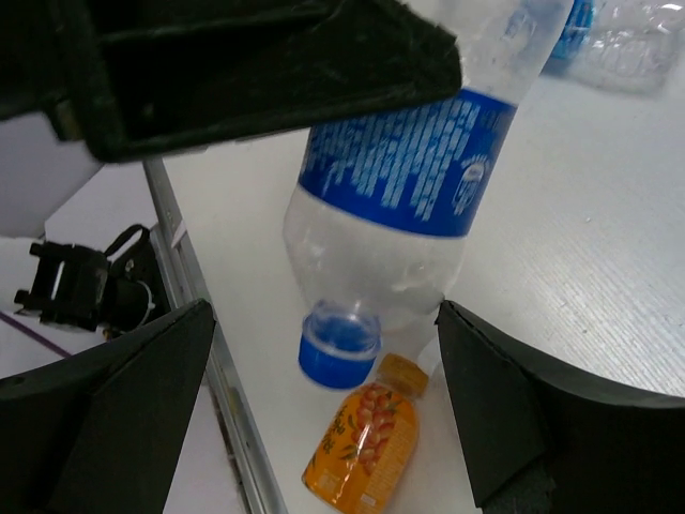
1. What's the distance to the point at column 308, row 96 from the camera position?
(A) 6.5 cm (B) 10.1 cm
B
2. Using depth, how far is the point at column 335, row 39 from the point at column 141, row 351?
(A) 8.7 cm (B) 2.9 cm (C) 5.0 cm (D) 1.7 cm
A
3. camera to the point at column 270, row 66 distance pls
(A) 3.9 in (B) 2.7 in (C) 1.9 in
A
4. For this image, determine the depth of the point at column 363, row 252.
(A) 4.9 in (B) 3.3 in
A
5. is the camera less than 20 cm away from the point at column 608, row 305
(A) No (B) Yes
A
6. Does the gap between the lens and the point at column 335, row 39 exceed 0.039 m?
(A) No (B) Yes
B
